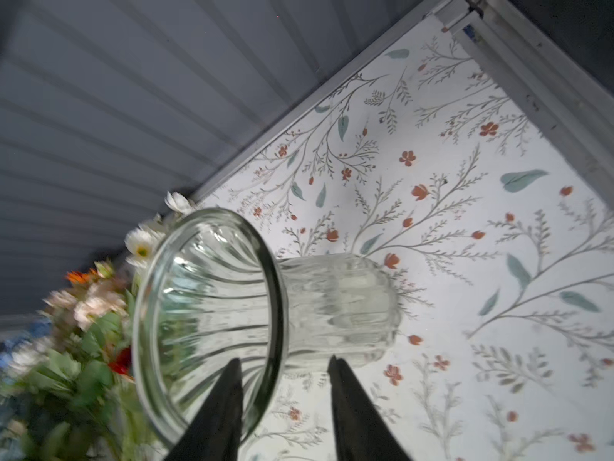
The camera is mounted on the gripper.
The gripper is lined up with the green leaf located at (x=516, y=180) once it moves 21 cm to the right and 2 cm up.
The green leaf located at (x=516, y=180) lies ahead of the gripper tips, along the gripper axis, by 16 cm.
Measured along the approach axis, the fingertips are short of the red flower located at (x=393, y=370) by 11 cm.
The arm's lateral step to align the jaws with the red flower located at (x=393, y=370) is 11 cm to the right.
